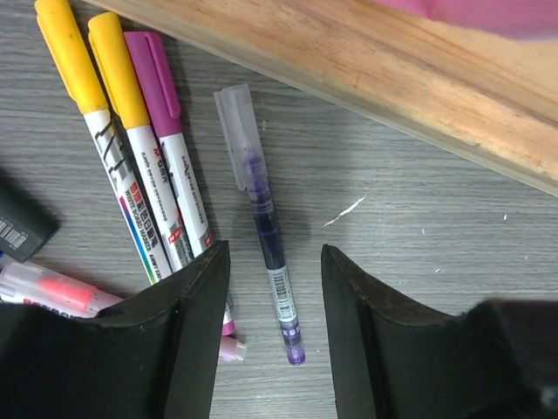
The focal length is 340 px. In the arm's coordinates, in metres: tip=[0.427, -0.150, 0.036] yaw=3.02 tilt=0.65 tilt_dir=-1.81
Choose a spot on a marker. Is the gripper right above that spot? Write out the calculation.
Marker: pixel (55, 17)
Going straight down, the gripper lands at: (272, 242)
Offset right in the image ≈ -0.081 m
Offset up in the image ≈ 0.090 m
Image right, in the arm's axes = (cos(yaw), sin(yaw)) = (cos(3.02), sin(3.02)) = (-0.993, 0.121)
Image up, in the arm's axes = (-sin(yaw), cos(yaw)) = (-0.121, -0.993)
Move = offset right · image right + offset up · image up = -0.081 · (-0.993, 0.121) + 0.090 · (-0.121, -0.993) = (0.070, -0.099) m
Target = tip + move = (0.427, -0.150) + (0.070, -0.099) = (0.497, -0.249) m
Distance to move = √(0.070² + (-0.099)²) = 0.121 m
Lined up (within 0.02 m)? 0.121 ≥ 0.02, so no
